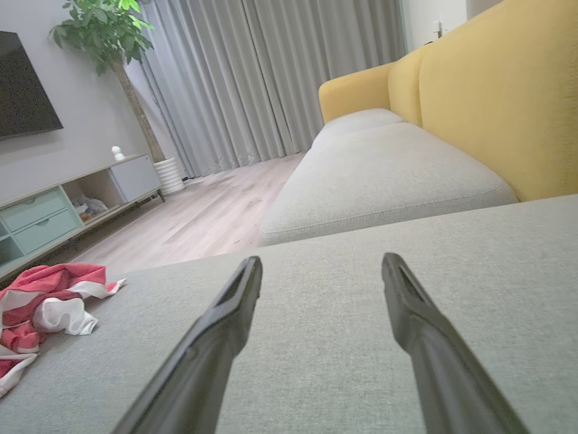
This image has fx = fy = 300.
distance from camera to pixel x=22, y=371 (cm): 34.5
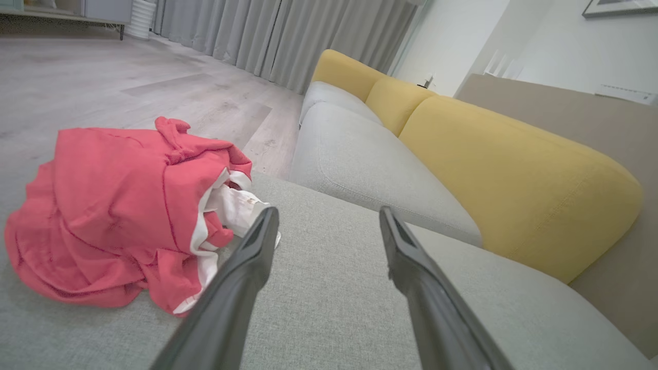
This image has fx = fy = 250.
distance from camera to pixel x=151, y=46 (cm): 234.3
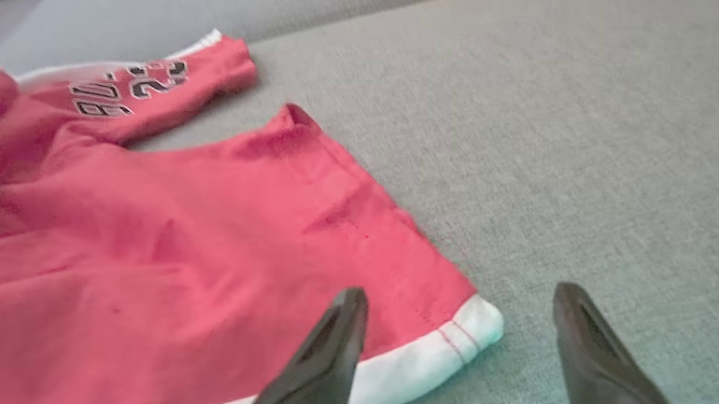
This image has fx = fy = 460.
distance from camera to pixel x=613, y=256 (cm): 13.6
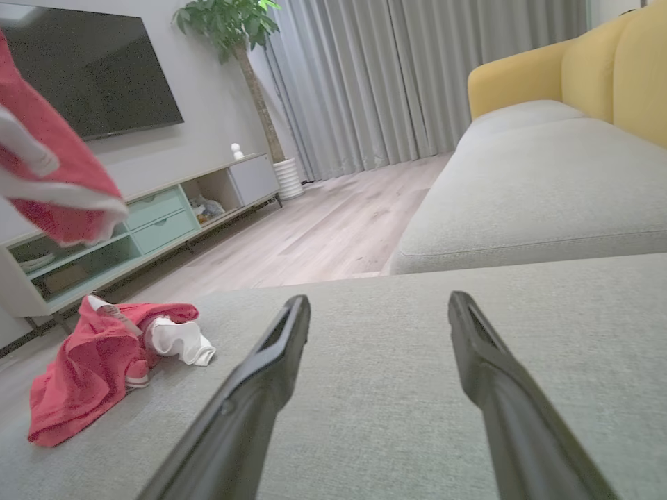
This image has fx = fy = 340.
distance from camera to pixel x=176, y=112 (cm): 272.9
